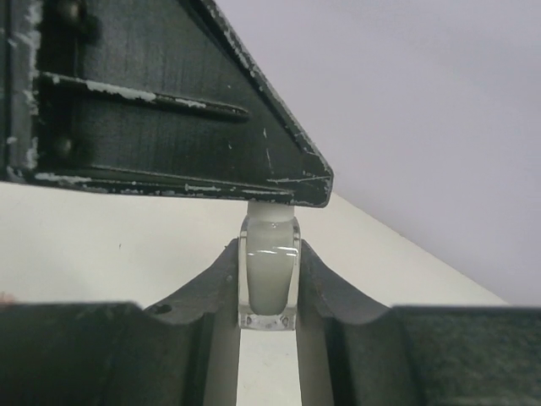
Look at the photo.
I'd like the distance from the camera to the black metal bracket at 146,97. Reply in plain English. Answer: Its depth is about 8.5cm.
